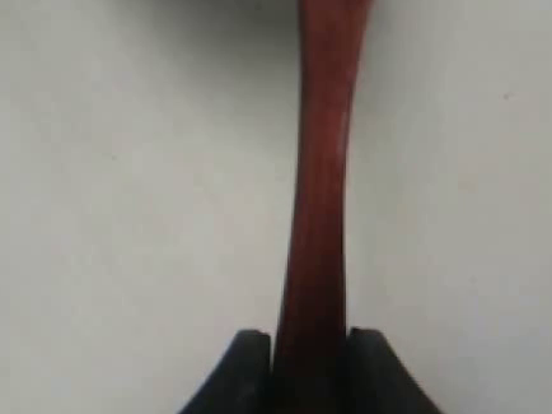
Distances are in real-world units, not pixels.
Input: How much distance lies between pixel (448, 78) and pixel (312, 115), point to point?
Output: about 14 cm
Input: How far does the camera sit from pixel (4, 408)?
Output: about 23 cm
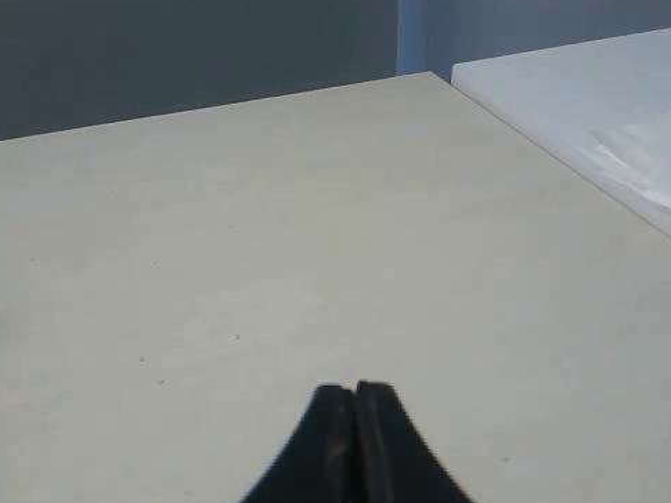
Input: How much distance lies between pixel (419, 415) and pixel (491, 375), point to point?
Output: about 5 cm
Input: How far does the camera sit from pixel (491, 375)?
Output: about 35 cm
